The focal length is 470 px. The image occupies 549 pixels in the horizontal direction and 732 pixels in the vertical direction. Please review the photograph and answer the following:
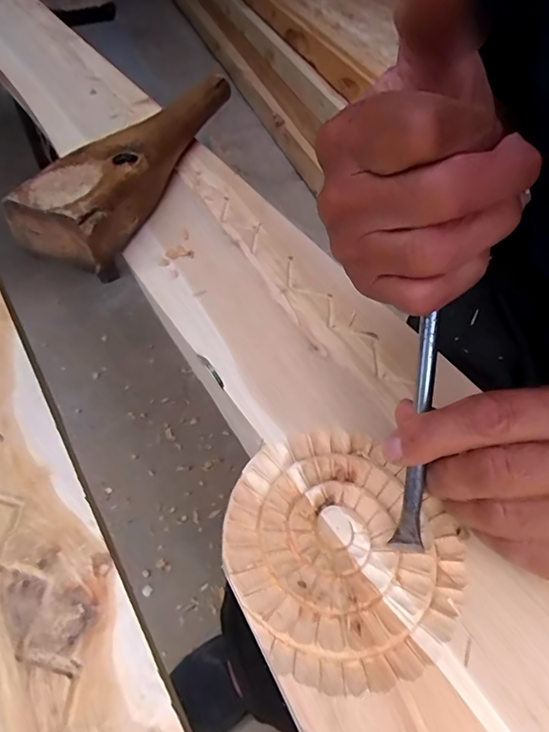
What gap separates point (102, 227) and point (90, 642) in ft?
0.793

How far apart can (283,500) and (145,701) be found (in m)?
0.103

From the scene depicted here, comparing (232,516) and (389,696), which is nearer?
(389,696)

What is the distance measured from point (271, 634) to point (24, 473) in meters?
0.146

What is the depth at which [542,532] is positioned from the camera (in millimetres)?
181

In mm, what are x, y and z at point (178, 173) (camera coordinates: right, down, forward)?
(-83, -169, 414)

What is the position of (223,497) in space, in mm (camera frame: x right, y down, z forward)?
(-91, 236, 852)

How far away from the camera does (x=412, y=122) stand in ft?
0.525

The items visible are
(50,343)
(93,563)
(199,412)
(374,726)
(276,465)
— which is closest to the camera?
(374,726)

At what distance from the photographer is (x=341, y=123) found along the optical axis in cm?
18.7

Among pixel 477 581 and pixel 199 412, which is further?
pixel 199 412

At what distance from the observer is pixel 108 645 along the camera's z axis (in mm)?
198

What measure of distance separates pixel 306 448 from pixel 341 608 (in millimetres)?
82

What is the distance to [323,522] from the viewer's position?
238 mm

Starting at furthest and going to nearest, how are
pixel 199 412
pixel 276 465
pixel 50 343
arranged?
1. pixel 50 343
2. pixel 199 412
3. pixel 276 465

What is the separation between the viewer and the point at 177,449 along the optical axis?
3.008 ft

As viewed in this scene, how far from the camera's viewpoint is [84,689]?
18.9 cm

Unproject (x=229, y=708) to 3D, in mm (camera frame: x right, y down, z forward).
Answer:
(-58, 442, 610)

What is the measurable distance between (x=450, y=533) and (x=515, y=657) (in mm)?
56

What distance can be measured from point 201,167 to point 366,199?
27.7 cm

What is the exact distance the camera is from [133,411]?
957 millimetres

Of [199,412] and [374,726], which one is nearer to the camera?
[374,726]

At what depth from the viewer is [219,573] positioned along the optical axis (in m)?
0.789
